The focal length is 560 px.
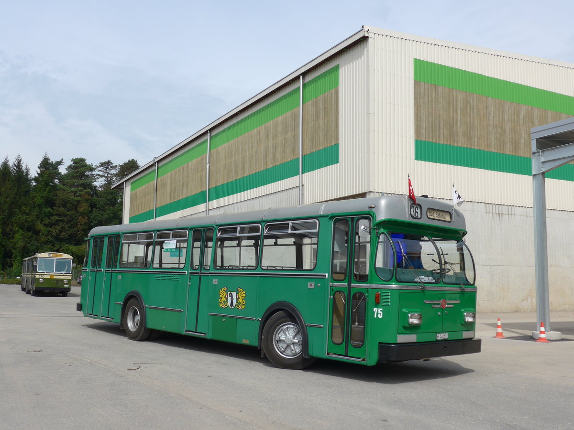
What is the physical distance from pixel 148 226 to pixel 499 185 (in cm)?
1747

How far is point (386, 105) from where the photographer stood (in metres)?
22.4

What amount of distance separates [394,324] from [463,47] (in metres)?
19.9

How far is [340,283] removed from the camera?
345 inches

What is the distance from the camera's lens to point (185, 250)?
12.2 metres

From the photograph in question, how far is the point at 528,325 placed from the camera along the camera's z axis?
19.0m

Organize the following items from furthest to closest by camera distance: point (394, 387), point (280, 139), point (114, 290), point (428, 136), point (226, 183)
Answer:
1. point (226, 183)
2. point (280, 139)
3. point (428, 136)
4. point (114, 290)
5. point (394, 387)

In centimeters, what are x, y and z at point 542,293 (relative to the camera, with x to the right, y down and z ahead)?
(692, 213, 1524)

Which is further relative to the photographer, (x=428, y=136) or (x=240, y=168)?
(x=240, y=168)

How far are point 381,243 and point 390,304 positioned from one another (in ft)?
2.95

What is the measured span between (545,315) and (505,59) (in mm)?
15128

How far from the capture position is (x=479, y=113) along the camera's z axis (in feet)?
82.3

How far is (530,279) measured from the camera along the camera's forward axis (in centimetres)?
2562

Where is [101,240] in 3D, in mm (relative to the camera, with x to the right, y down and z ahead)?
(-5085, 687, 15398)

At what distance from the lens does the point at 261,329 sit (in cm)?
995

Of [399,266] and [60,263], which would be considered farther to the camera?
[60,263]

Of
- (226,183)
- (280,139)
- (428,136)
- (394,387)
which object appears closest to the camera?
(394,387)

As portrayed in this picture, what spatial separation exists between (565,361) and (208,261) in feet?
24.3

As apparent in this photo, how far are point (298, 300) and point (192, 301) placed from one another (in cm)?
329

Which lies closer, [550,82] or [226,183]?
[550,82]

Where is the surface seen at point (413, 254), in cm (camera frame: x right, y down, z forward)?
(194, 61, 866)

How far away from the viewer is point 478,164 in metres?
24.8

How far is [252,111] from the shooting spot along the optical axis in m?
30.8
